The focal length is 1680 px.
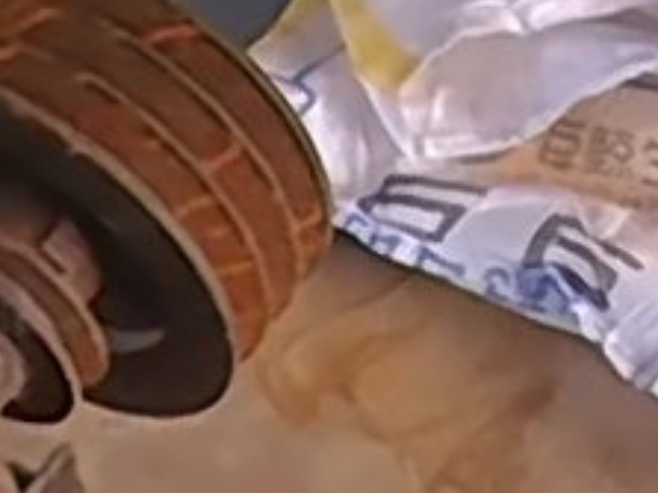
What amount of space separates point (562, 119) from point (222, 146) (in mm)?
543

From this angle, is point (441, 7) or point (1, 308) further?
point (441, 7)

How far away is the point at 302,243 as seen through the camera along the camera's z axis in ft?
2.36

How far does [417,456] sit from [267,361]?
5.03 inches

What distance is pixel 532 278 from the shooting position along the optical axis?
3.577ft

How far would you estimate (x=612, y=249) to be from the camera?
1.08 m

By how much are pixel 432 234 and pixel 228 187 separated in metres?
0.47

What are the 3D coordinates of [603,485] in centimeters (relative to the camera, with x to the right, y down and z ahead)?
(17.3, 15.2, 105.1)

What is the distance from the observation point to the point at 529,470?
3.507ft

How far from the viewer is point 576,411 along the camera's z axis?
3.553 feet

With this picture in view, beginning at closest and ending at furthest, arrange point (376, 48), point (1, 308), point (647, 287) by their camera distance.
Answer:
1. point (1, 308)
2. point (647, 287)
3. point (376, 48)

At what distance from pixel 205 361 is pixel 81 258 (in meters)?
0.07

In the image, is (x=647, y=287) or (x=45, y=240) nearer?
(x=45, y=240)

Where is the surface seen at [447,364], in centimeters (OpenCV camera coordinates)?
(7.9, 7.9, 112.5)

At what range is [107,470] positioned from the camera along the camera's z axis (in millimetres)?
1082

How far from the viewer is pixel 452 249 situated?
1.12m

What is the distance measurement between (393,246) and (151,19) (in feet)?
1.58

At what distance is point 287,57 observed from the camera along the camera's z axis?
1.28 metres

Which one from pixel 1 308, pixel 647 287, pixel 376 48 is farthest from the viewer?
pixel 376 48

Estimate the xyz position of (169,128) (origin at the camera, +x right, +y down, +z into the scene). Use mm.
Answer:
(-61, -46, 664)

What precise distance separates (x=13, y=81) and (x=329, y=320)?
54.2cm

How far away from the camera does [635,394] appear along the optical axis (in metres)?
1.06

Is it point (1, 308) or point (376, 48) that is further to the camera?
point (376, 48)
